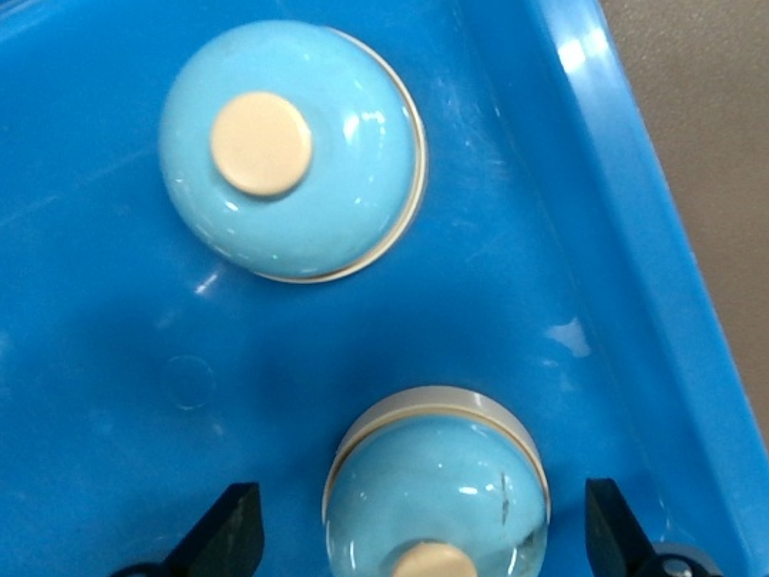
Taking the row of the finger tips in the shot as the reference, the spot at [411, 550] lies below it.
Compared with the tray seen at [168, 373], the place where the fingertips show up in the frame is lower.
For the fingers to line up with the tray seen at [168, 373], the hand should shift 7.4 cm left.
